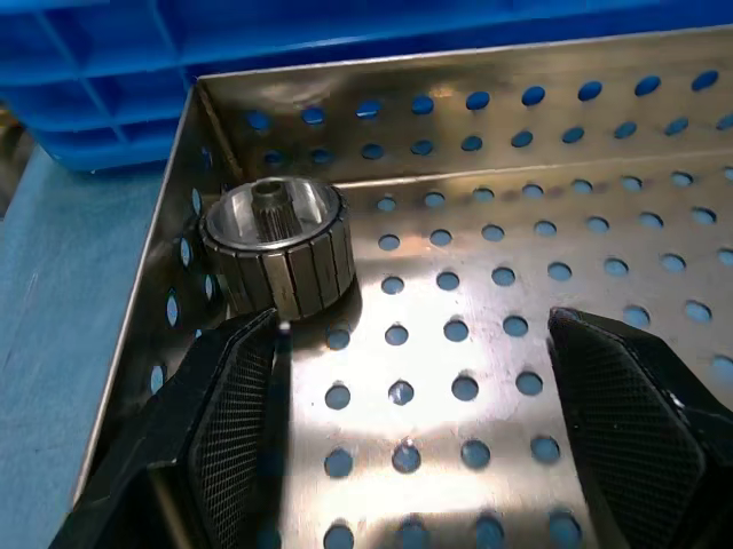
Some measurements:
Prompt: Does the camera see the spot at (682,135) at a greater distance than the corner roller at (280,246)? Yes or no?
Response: yes

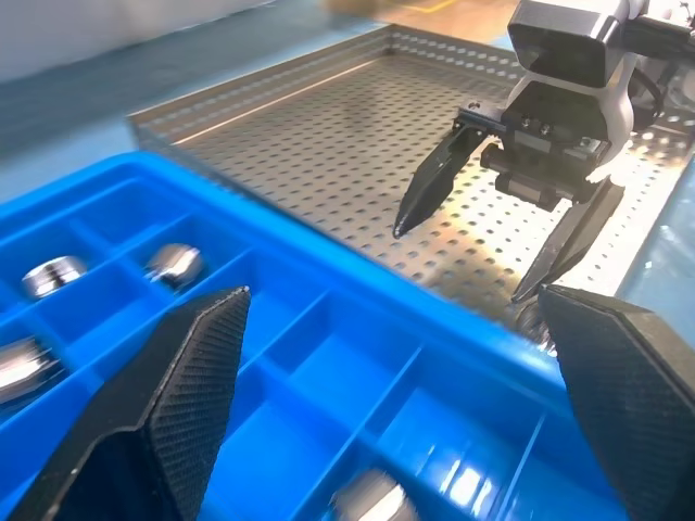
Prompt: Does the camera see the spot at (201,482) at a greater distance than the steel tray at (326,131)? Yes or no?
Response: no

